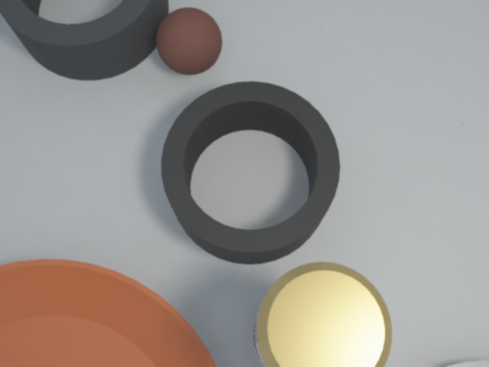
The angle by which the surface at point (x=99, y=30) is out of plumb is 90°.
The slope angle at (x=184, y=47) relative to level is 37°.
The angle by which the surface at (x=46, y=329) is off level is 0°.
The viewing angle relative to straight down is 16°.
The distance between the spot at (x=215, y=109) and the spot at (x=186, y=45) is 2.0 inches.
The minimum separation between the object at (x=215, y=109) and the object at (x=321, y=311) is 0.8 inches.
